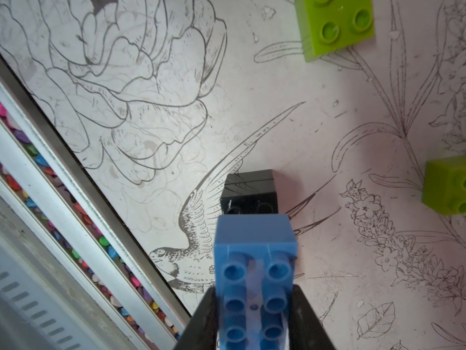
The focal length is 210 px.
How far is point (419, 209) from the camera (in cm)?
15.8
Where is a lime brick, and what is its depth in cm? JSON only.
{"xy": [463, 179], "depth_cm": 12.5}
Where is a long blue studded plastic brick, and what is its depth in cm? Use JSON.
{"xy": [255, 250], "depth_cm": 7.7}
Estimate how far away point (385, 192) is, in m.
0.154
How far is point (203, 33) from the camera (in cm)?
12.2
